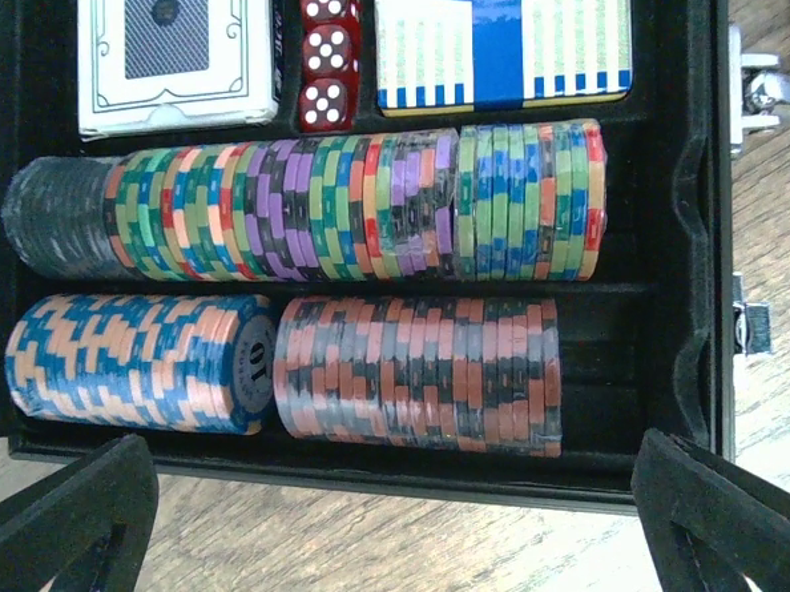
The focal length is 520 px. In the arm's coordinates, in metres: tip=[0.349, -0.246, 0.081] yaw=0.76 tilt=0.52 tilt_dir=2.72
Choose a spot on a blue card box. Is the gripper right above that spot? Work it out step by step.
Blue card box: pixel (500, 27)
Going straight down, the gripper lands at: (421, 430)
Error right in the picture ≈ 0.020 m
Error up in the picture ≈ 0.101 m
Picture right, in the arm's axes = (cos(yaw), sin(yaw)) = (cos(0.76), sin(0.76)) = (0.725, 0.689)
Picture up, in the arm's axes = (-sin(yaw), cos(yaw)) = (-0.689, 0.725)
Move = error right × picture right + error up × picture up = 0.020 × (0.725, 0.689) + 0.101 × (-0.689, 0.725) = (-0.055, 0.087) m
New position = tip + move = (0.349, -0.246) + (-0.055, 0.087) = (0.294, -0.159) m
Distance to move = √((-0.055)² + 0.087²) = 0.103 m
Lined up (within 0.02 m)? 0.103 ≥ 0.02, so no
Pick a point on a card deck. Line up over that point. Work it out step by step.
Card deck: pixel (181, 33)
Going straight down, the gripper lands at: (421, 430)
Error right in the picture ≈ -0.074 m
Error up in the picture ≈ 0.111 m
Picture right, in the arm's axes = (cos(yaw), sin(yaw)) = (cos(0.76), sin(0.76)) = (0.725, 0.689)
Picture up, in the arm's axes = (-sin(yaw), cos(yaw)) = (-0.689, 0.725)
Move = error right × picture right + error up × picture up = -0.074 × (0.725, 0.689) + 0.111 × (-0.689, 0.725) = (-0.130, 0.029) m
New position = tip + move = (0.349, -0.246) + (-0.130, 0.029) = (0.219, -0.217) m
Distance to move = √((-0.130)² + 0.029²) = 0.133 m
Lined up before the move (within 0.02 m)? 0.133 ≥ 0.02, so no
